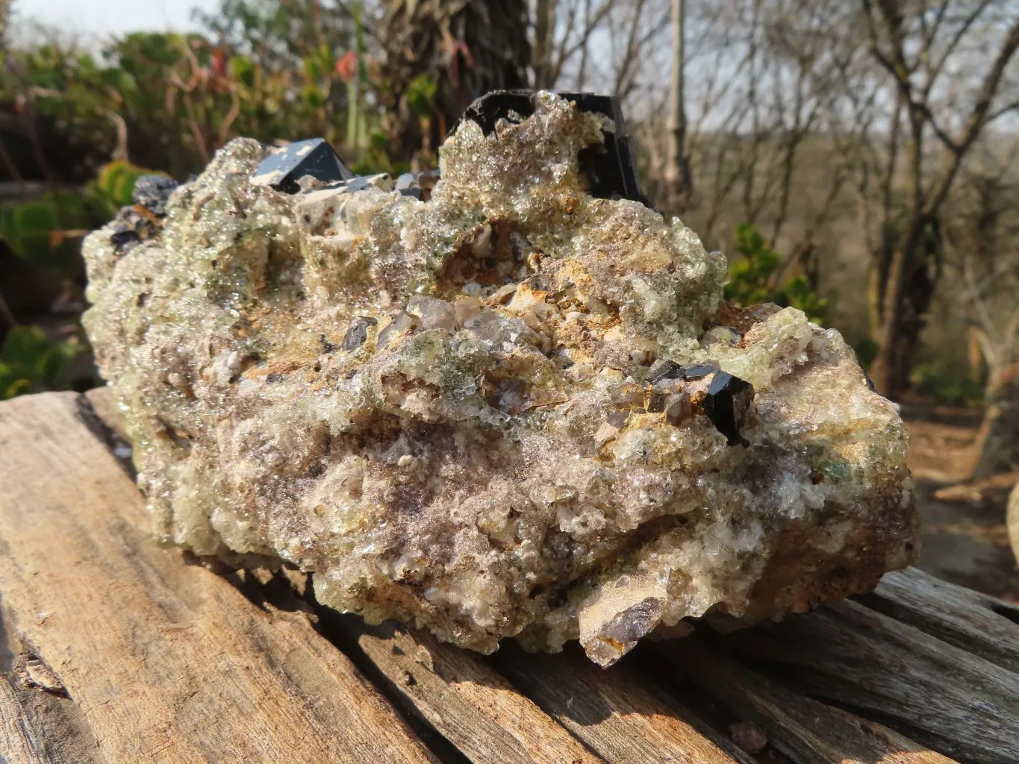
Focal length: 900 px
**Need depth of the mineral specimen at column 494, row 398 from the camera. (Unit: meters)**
That's 0.195 meters.

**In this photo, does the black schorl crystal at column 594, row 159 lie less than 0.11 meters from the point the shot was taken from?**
no

